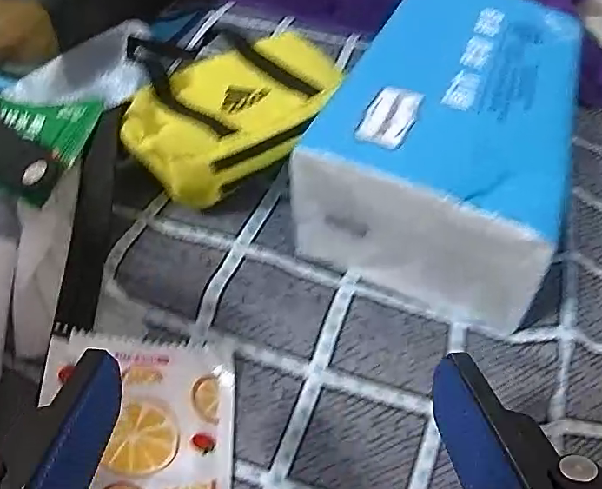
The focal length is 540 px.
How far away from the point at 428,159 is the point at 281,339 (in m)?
0.078

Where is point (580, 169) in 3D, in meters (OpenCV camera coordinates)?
(0.136, -0.035, 0.233)

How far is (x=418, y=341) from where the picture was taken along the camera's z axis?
0.181 m

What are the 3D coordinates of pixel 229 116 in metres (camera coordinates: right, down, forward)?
(-0.030, -0.054, 0.221)

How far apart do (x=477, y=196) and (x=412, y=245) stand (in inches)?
1.16

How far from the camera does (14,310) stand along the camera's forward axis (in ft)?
0.603

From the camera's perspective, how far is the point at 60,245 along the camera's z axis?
0.198m

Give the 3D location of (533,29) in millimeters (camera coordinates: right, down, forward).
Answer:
(104, -93, 206)

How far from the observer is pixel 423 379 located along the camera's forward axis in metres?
0.173

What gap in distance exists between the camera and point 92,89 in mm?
252

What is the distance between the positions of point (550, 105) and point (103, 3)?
0.234 meters

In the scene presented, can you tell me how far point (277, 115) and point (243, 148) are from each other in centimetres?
2.7

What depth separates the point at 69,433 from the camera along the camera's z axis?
0.083 meters

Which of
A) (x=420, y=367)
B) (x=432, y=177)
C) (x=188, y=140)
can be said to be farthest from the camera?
(x=188, y=140)

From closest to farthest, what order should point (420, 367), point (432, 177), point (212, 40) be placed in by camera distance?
1. point (432, 177)
2. point (420, 367)
3. point (212, 40)

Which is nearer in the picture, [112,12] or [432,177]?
[432,177]

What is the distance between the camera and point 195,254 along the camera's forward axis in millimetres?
201

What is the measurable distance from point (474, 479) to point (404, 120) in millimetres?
115

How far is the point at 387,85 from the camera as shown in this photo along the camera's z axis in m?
0.180

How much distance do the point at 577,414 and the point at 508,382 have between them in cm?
2.7

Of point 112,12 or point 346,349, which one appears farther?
point 112,12

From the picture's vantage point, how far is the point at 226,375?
0.573 feet

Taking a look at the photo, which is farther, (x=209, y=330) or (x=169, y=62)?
(x=169, y=62)
